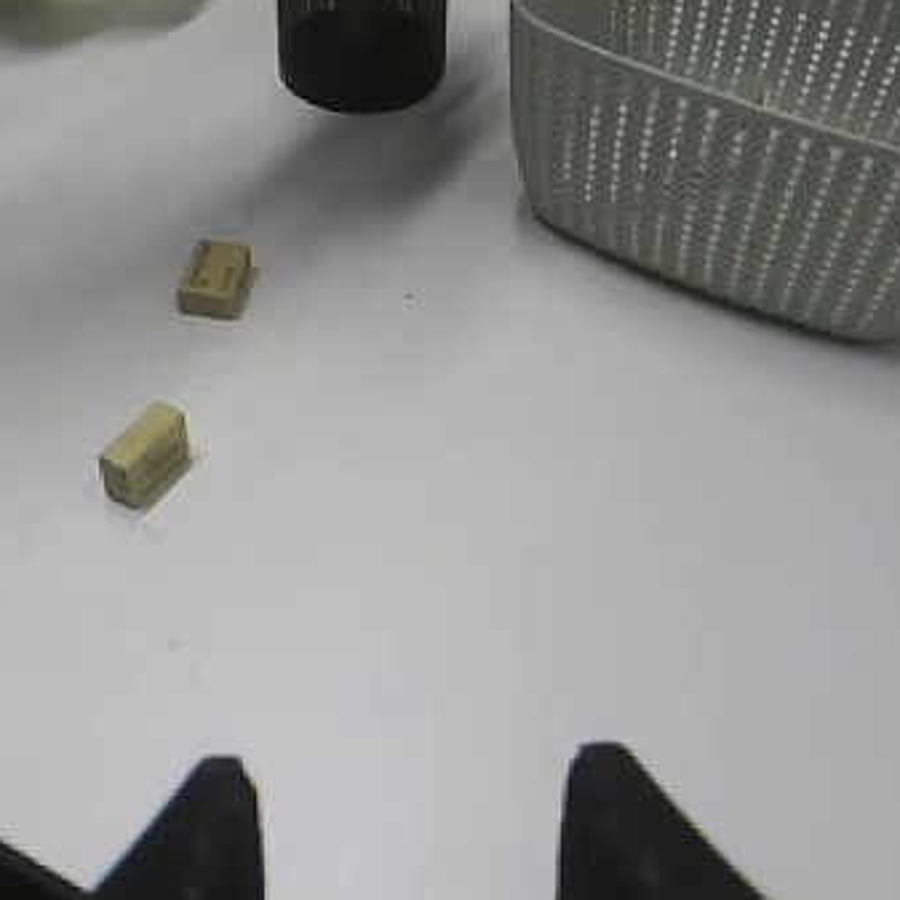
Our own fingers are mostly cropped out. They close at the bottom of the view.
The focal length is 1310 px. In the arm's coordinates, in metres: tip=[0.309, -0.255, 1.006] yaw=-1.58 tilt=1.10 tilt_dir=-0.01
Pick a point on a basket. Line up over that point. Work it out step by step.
Basket: pixel (799, 150)
Where the gripper would land: below the picture
Error right in the picture ≈ 0.137 m
Error up in the picture ≈ 0.335 m
Picture right, in the arm's axes = (cos(yaw), sin(yaw)) = (cos(-1.58), sin(-1.58)) = (-0.009, -1.000)
Picture up, in the arm's axes = (-sin(yaw), cos(yaw)) = (1.000, -0.009)
Move = error right · picture right + error up · picture up = 0.137 · (-0.009, -1.000) + 0.335 · (1.000, -0.009) = (0.334, -0.140) m
Target = tip + move = (0.309, -0.255) + (0.334, -0.140) = (0.643, -0.395) m
Length of the move = √(0.334² + (-0.140)²) = 0.362 m
Already lined up (within 0.02 m)? 0.362 ≥ 0.02, so no
